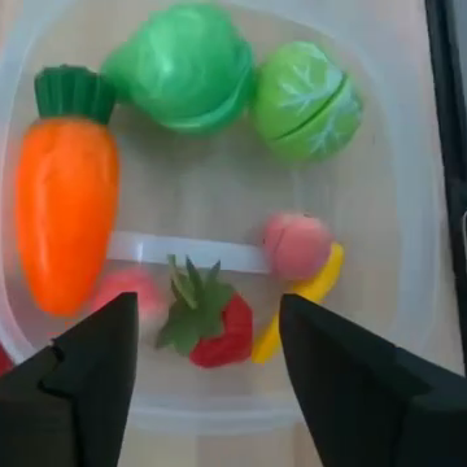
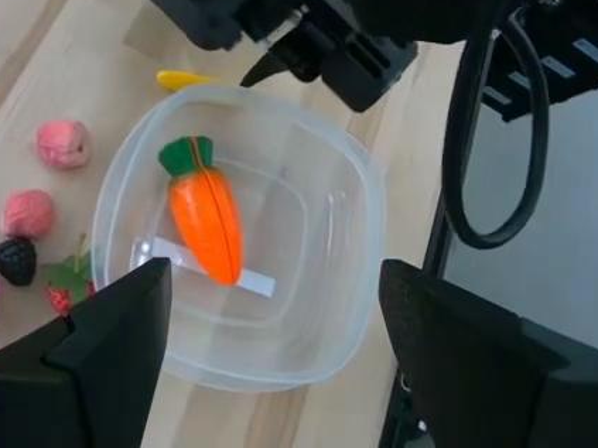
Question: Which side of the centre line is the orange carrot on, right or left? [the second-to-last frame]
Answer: Left.

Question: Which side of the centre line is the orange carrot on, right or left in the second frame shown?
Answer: Left.

